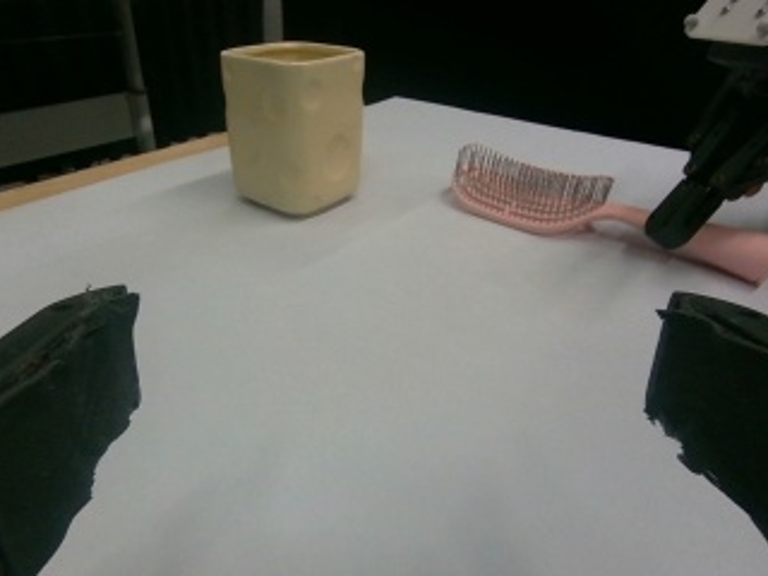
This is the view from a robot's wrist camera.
**Question:** open gripper how much for the cup near (291, 80)? (in mm) Format: JSON
**Answer:** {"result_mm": 97}

**Question:** How much is the distance from the cup near (291, 80) to the pink brush near (543, 200)? (in mm) Format: JSON
**Answer:** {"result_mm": 200}

